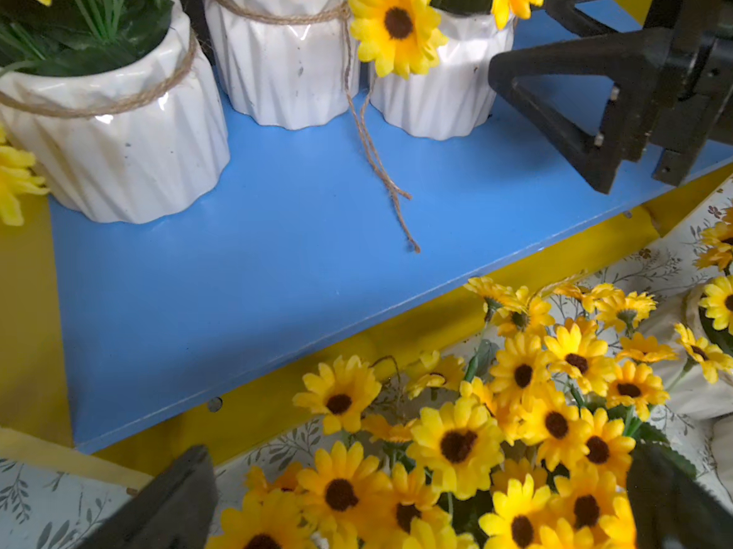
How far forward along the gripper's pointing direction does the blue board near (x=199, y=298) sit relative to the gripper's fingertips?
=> roughly 10.5 cm
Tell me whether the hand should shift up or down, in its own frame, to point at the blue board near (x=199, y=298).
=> down
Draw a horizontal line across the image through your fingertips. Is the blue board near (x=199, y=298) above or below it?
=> above
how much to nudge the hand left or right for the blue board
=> left 10.6 cm
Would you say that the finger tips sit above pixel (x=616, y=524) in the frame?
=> yes
